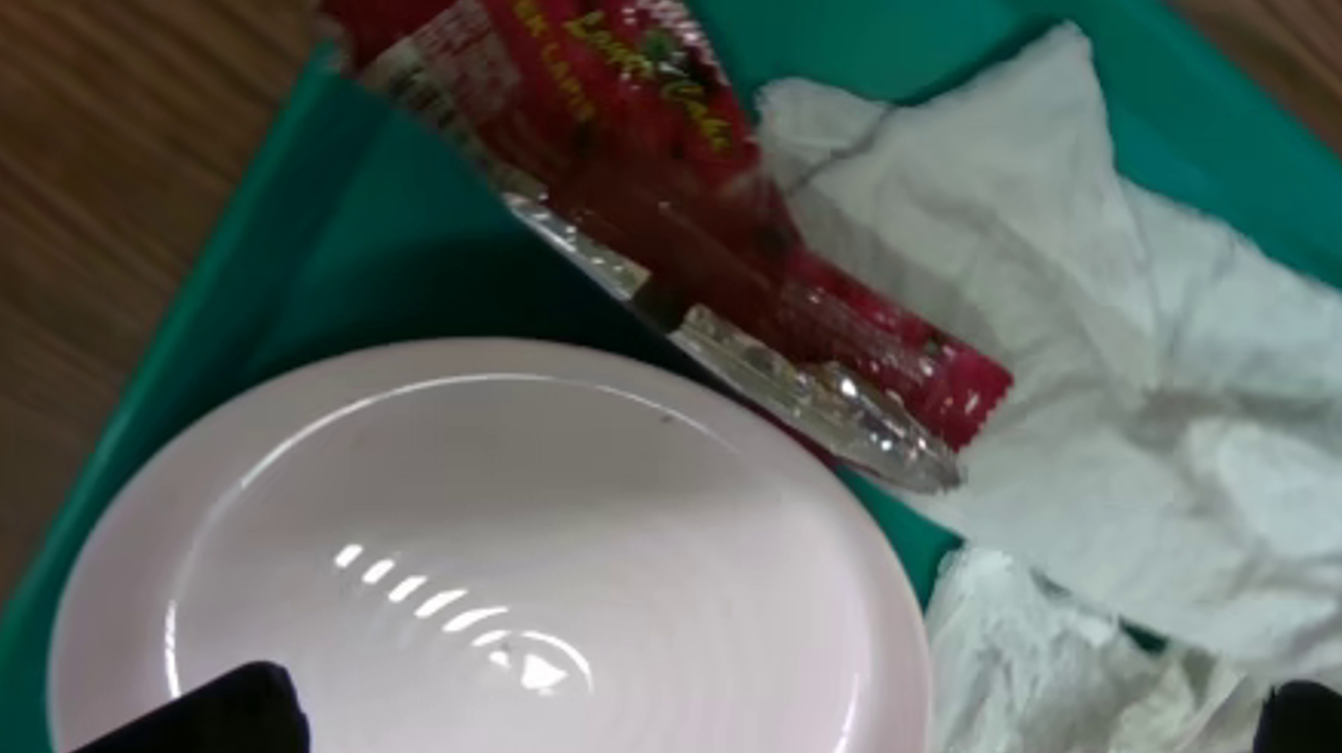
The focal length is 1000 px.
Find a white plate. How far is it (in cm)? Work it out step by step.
Location: (568, 586)
Edge pixels: (56, 629), (920, 629)
Span in the image = 920 − 56 = 864 px
True span ≈ 17.7 cm
Distance from the camera = focal length × true span / span in the image = 1000 × 17.7 / 864 = 20.5 cm
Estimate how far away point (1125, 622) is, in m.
0.230
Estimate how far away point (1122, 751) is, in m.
0.217
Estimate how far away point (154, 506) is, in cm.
19.4
